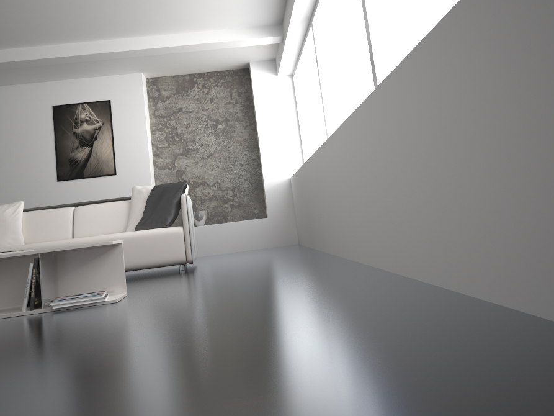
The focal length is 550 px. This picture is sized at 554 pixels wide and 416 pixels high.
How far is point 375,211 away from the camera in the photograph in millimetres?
2867

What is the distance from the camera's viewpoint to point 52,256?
3112 mm

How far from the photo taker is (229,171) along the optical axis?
747cm

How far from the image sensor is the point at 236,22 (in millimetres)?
5757

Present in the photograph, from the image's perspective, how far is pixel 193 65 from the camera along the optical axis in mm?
7114

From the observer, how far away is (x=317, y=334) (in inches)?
58.9

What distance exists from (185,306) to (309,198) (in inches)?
125

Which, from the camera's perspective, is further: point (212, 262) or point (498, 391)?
point (212, 262)

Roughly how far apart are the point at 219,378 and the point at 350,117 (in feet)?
7.23

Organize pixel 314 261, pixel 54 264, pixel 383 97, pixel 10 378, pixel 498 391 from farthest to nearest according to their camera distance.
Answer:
pixel 314 261
pixel 54 264
pixel 383 97
pixel 10 378
pixel 498 391

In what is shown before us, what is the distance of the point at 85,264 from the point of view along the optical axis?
3174 millimetres

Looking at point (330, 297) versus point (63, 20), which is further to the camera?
point (63, 20)

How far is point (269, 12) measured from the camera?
5.57 meters

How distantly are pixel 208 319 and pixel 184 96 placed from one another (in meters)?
5.91

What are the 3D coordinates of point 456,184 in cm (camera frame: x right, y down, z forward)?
(57, -7, 174)

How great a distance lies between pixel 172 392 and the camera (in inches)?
44.4

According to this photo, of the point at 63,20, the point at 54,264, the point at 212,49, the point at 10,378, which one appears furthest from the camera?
the point at 212,49

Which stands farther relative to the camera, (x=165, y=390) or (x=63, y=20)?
(x=63, y=20)

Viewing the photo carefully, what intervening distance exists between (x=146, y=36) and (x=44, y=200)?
8.59 ft

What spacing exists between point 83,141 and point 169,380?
21.0 ft

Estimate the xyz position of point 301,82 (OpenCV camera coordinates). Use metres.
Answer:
(0.33, -1.68, 7.23)

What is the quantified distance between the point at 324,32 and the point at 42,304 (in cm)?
359

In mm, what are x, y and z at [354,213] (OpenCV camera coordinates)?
(479, 34, 3398)
